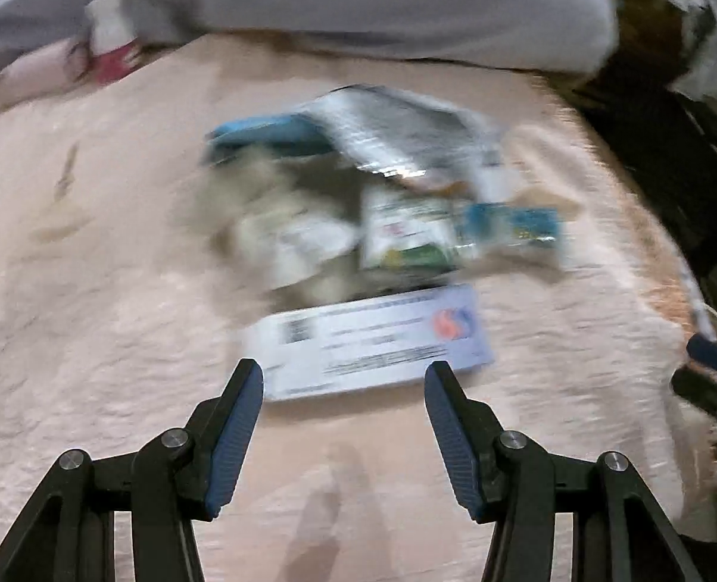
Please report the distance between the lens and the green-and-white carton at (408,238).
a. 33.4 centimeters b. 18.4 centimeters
b. 18.4 centimeters
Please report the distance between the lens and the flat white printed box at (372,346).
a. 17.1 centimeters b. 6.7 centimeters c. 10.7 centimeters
a. 17.1 centimeters
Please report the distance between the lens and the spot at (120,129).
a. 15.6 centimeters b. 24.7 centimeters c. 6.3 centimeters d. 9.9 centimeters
b. 24.7 centimeters
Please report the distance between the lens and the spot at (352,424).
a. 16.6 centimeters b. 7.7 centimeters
a. 16.6 centimeters
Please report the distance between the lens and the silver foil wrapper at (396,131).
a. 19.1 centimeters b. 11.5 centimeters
a. 19.1 centimeters
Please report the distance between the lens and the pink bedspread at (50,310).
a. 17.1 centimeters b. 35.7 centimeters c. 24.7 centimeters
a. 17.1 centimeters
